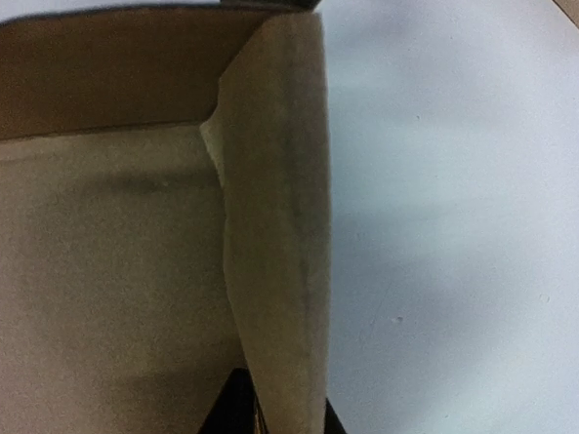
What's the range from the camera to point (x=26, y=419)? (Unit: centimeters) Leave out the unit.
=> 7.3
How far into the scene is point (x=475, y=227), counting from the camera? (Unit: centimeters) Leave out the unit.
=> 14.0
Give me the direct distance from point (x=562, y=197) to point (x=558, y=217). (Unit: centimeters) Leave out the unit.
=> 1.7
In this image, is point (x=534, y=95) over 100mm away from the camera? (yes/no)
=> Yes.
